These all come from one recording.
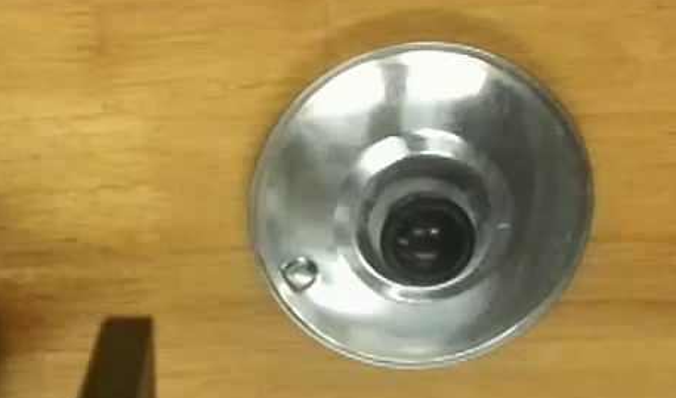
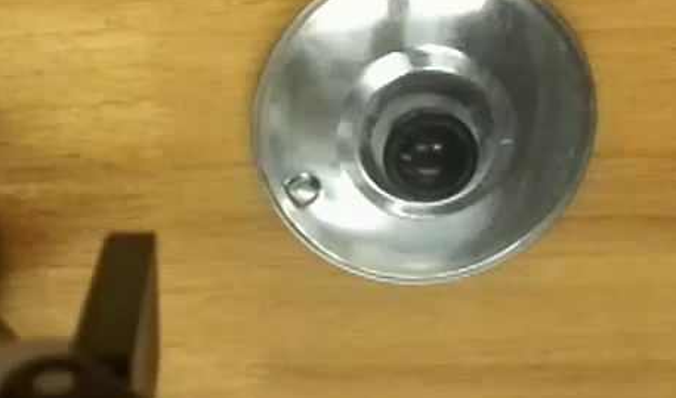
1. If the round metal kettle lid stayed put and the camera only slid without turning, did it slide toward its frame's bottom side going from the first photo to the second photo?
yes
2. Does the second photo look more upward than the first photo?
no
